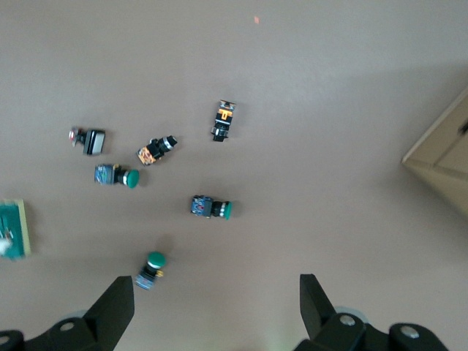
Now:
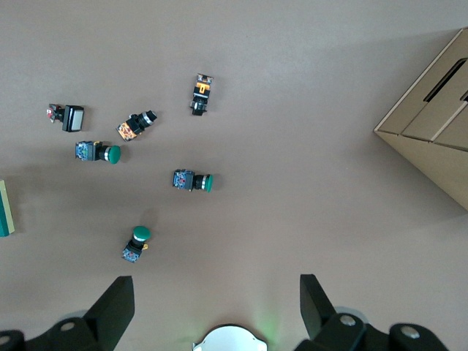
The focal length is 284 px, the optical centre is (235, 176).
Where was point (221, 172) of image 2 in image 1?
[241, 199]
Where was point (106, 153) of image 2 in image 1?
[125, 177]
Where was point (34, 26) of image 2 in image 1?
[63, 53]
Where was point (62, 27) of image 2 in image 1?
[89, 53]
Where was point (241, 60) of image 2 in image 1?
[265, 86]
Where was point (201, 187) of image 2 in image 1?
[219, 214]
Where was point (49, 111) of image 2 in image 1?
[71, 134]
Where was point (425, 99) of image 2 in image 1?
[461, 128]
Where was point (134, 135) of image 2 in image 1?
[153, 160]
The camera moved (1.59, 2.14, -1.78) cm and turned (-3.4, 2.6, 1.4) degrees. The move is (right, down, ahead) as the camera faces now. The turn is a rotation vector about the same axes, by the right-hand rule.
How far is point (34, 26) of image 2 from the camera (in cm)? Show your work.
In image 1: (63, 53)
Lens distortion: small
Corrected for the turn = (63, 53) rotated by (3.4, -2.6, -1.4) degrees = (36, 33)
Shift in y = 33 - 26 = 7 px, too small to triangulate
Depth: about 52.1 cm
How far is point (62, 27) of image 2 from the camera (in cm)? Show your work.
In image 1: (89, 53)
Lens distortion: small
Corrected for the turn = (89, 53) rotated by (3.4, -2.6, -1.4) degrees = (64, 33)
Shift in y = 33 - 27 = 6 px, too small to triangulate
Depth: about 52.2 cm
